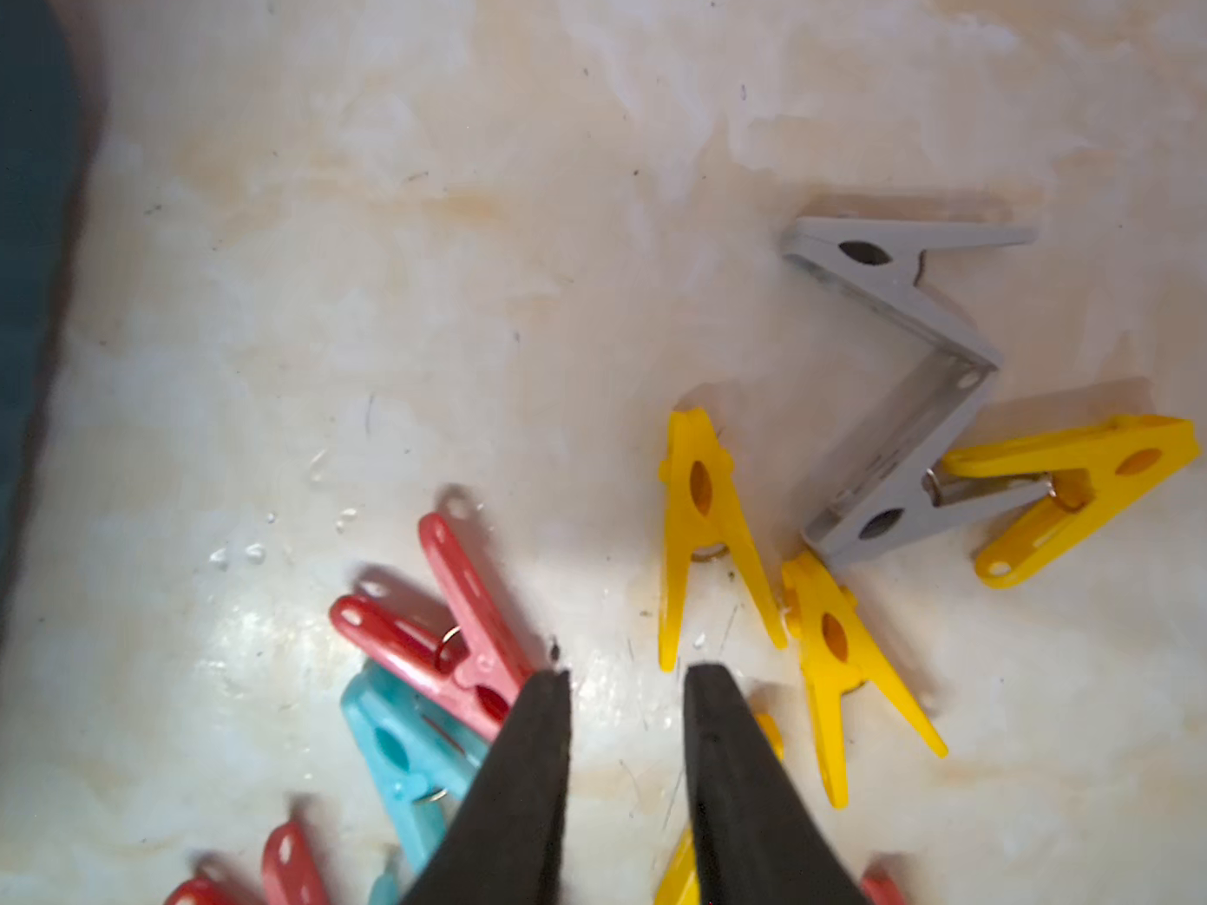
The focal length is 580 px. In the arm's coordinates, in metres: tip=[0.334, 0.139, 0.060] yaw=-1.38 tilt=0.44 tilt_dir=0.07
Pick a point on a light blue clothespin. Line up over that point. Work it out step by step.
Light blue clothespin: at (421, 750)
Where the gripper would land: (625, 605)
Error right in the image ≈ -0.047 m
Error up in the image ≈ -0.027 m
Image right, in the arm's axes = (cos(yaw), sin(yaw)) = (cos(-1.38), sin(-1.38)) = (0.190, -0.982)
Image up, in the arm's axes = (-sin(yaw), cos(yaw)) = (0.982, 0.190)
Move = error right × image right + error up × image up = -0.047 × (0.190, -0.982) + (-0.027) × (0.982, 0.190) = (-0.035, 0.041) m
New position = tip + move = (0.334, 0.139) + (-0.035, 0.041) = (0.299, 0.180) m
Length of the move = √((-0.035)² + 0.041²) = 0.054 m
Lined up before moving (within 0.02 m)? 0.054 ≥ 0.02, so no
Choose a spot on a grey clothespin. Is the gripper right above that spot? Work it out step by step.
Grey clothespin: at (895, 505)
Where the gripper would land: (625, 605)
Error right in the image ≈ 0.061 m
Error up in the image ≈ 0.026 m
Image right, in the arm's axes = (cos(yaw), sin(yaw)) = (cos(-1.38), sin(-1.38)) = (0.190, -0.982)
Image up, in the arm's axes = (-sin(yaw), cos(yaw)) = (0.982, 0.190)
Move = error right × image right + error up × image up = 0.061 × (0.190, -0.982) + 0.026 × (0.982, 0.190) = (0.037, -0.055) m
New position = tip + move = (0.334, 0.139) + (0.037, -0.055) = (0.371, 0.084) m
Length of the move = √(0.037² + (-0.055)²) = 0.066 m
Lined up (within 0.02 m)? 0.066 ≥ 0.02, so no
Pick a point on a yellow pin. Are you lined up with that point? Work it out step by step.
Yellow pin: at (843, 660)
Where the gripper would land: (625, 605)
Error right in the image ≈ 0.050 m
Error up in the image ≈ -0.009 m
Image right, in the arm's axes = (cos(yaw), sin(yaw)) = (cos(-1.38), sin(-1.38)) = (0.190, -0.982)
Image up, in the arm's axes = (-sin(yaw), cos(yaw)) = (0.982, 0.190)
Move = error right × image right + error up × image up = 0.050 × (0.190, -0.982) + (-0.009) × (0.982, 0.190) = (0.001, -0.051) m
New position = tip + move = (0.334, 0.139) + (0.001, -0.051) = (0.335, 0.088) m
Length of the move = √(0.001² + (-0.051)²) = 0.051 m
Lined up (within 0.02 m)? 0.051 ≥ 0.02, so no
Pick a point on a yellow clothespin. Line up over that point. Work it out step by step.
Yellow clothespin: at (1110, 462)
Where the gripper would land: (625, 605)
Error right in the image ≈ 0.110 m
Error up in the image ≈ 0.035 m
Image right, in the arm's axes = (cos(yaw), sin(yaw)) = (cos(-1.38), sin(-1.38)) = (0.190, -0.982)
Image up, in the arm's axes = (-sin(yaw), cos(yaw)) = (0.982, 0.190)
Move = error right × image right + error up × image up = 0.110 × (0.190, -0.982) + 0.035 × (0.982, 0.190) = (0.055, -0.101) m
New position = tip + move = (0.334, 0.139) + (0.055, -0.101) = (0.389, 0.038) m
Length of the move = √(0.055² + (-0.101)²) = 0.115 m
Lined up before moving (within 0.02 m)? 0.115 ≥ 0.02, so no
